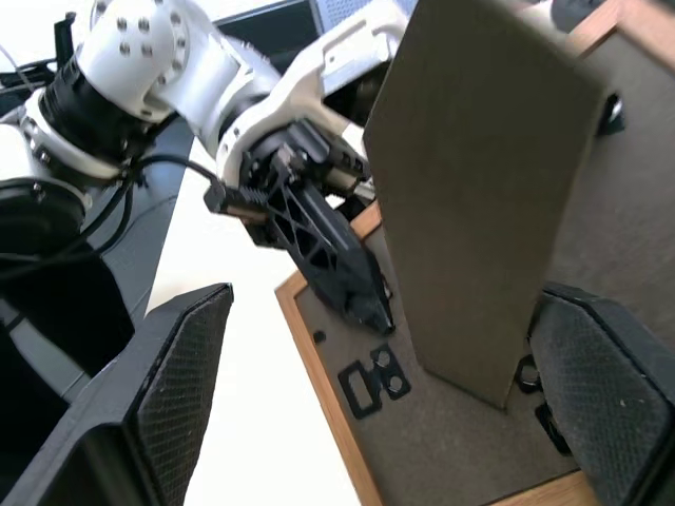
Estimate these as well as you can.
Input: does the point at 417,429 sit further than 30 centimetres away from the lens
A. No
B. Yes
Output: A
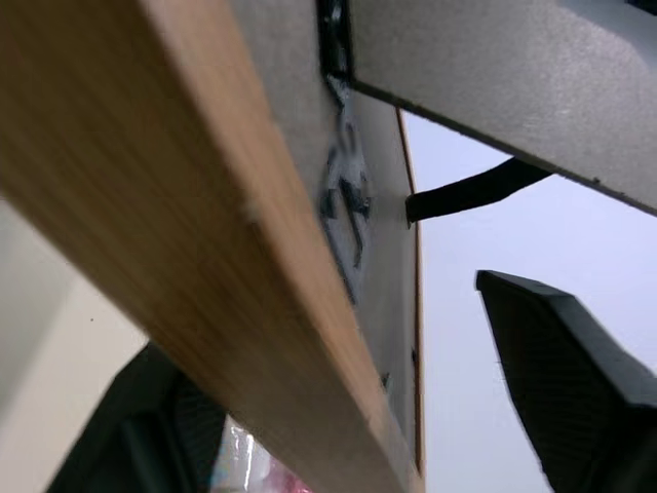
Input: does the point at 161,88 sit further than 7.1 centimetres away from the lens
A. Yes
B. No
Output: B
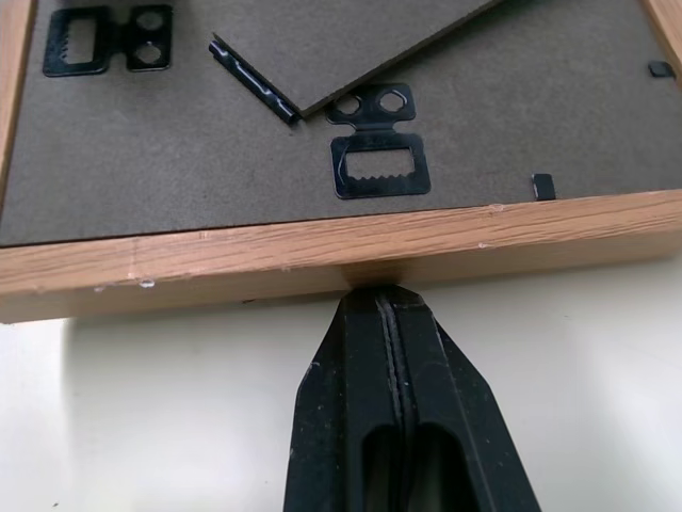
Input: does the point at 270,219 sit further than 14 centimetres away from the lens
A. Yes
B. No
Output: B
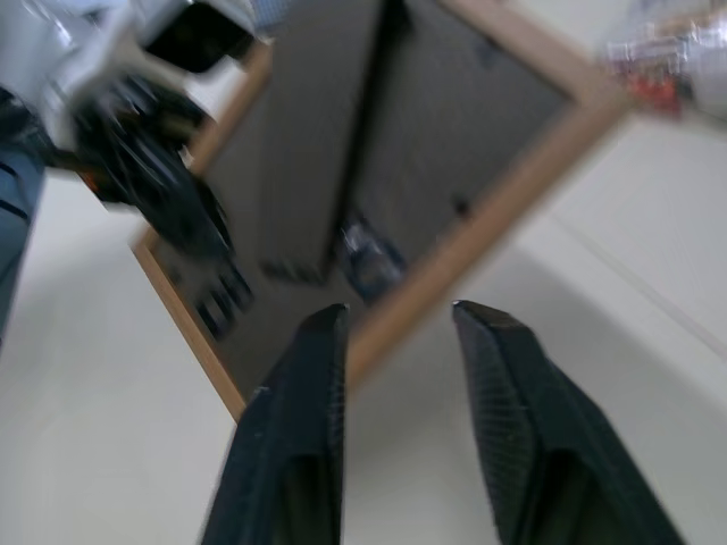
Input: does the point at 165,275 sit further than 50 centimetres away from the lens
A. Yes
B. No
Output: B
